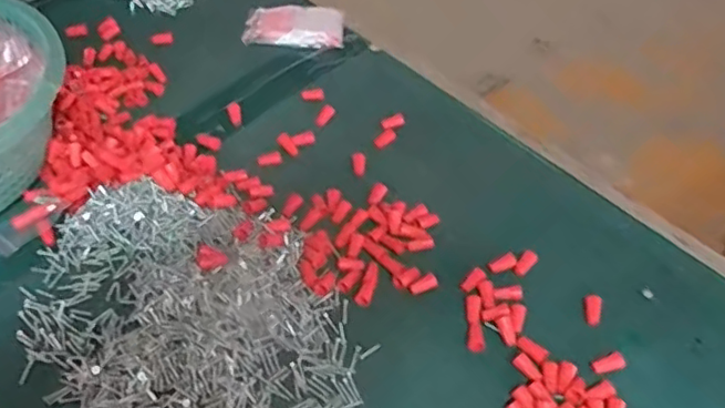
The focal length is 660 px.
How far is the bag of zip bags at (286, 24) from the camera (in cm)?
76.8
